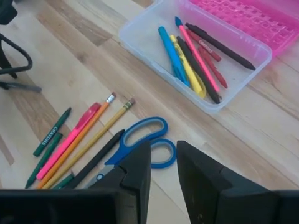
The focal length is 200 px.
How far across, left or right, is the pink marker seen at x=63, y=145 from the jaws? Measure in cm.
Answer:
Probably 13 centimeters left.
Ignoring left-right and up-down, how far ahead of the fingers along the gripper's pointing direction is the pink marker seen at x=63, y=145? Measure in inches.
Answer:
6 inches.
